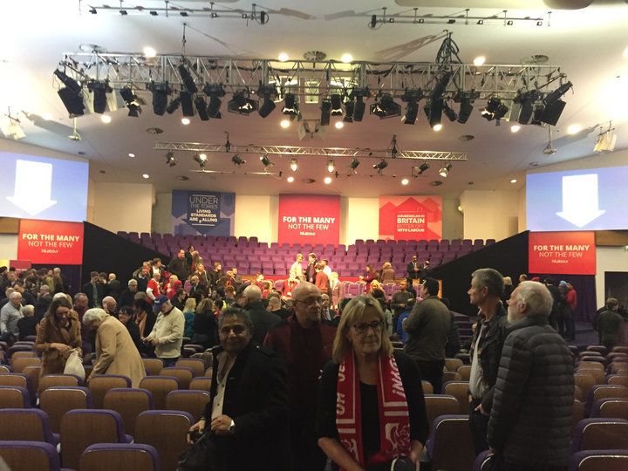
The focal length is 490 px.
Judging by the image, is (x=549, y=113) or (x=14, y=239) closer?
(x=549, y=113)

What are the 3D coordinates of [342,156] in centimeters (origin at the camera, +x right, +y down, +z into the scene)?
(81, -224, 1406)

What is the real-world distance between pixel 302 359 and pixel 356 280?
1268 cm

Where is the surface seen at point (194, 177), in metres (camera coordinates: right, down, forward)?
(-4.03, -1.96, 16.75)

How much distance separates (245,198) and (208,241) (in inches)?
115

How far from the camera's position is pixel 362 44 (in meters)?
7.70

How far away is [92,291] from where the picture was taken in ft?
33.6

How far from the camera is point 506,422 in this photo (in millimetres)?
2045

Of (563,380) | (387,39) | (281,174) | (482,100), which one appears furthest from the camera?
(281,174)

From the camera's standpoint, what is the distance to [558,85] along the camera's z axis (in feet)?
29.3

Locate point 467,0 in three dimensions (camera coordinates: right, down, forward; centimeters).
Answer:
(195, -299, 629)

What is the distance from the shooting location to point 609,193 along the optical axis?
12.7 meters

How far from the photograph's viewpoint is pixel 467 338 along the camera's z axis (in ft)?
35.6

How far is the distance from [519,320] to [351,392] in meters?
0.95

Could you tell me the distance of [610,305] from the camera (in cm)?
804

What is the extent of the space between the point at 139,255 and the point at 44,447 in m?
13.0

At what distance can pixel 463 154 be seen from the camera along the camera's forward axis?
44.1ft

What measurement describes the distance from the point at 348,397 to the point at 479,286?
4.10 feet

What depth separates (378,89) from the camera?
8289mm

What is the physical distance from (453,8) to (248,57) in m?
3.39

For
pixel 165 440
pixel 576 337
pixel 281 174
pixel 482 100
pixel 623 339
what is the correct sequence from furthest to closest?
1. pixel 281 174
2. pixel 576 337
3. pixel 482 100
4. pixel 165 440
5. pixel 623 339

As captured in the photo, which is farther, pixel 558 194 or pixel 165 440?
pixel 558 194

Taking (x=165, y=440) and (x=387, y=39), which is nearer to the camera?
(x=165, y=440)
